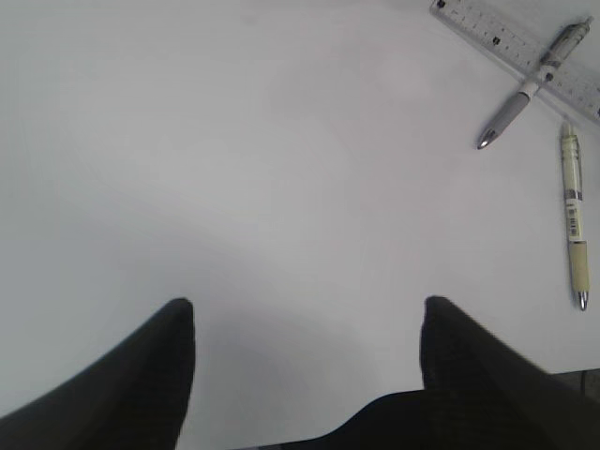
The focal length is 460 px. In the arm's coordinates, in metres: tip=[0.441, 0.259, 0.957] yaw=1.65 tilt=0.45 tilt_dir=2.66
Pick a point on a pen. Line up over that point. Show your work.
Pen: pixel (576, 32)
Going straight down, the gripper lands at: (234, 260)
Offset right in the picture ≈ 0.255 m
Offset up in the picture ≈ 0.171 m
Picture right, in the arm's axes = (cos(yaw), sin(yaw)) = (cos(1.65), sin(1.65)) = (-0.079, 0.997)
Picture up, in the arm's axes = (-sin(yaw), cos(yaw)) = (-0.997, -0.079)
Move = offset right × picture right + offset up × picture up = 0.255 × (-0.079, 0.997) + 0.171 × (-0.997, -0.079) = (-0.191, 0.241) m
Target = tip + move = (0.441, 0.259) + (-0.191, 0.241) = (0.250, 0.500) m
Length of the move = √((-0.191)² + 0.241²) = 0.308 m
Lined up already (within 0.02 m)? 0.308 ≥ 0.02, so no
